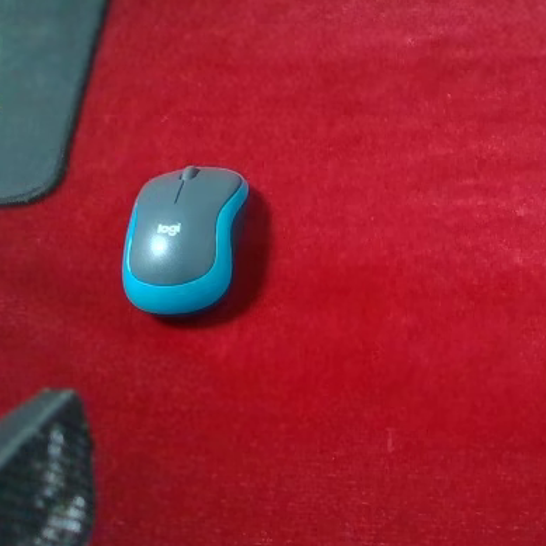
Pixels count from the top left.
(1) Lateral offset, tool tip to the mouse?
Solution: 0.102 metres to the left
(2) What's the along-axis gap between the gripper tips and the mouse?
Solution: 0.298 metres
